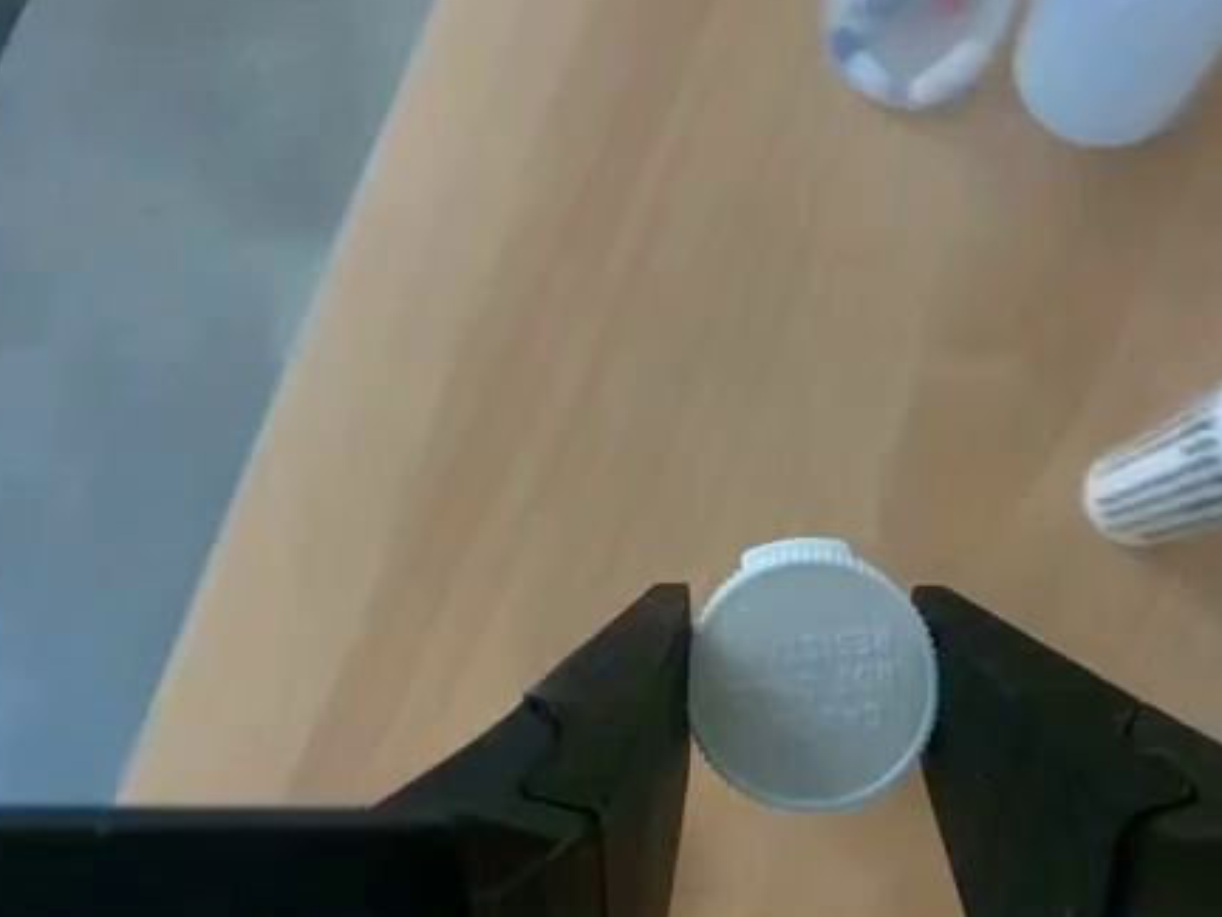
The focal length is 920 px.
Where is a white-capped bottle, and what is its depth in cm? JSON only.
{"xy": [912, 7], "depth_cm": 15.7}
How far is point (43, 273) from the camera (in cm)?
132.8
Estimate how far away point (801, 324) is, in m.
0.168
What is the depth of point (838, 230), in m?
0.170
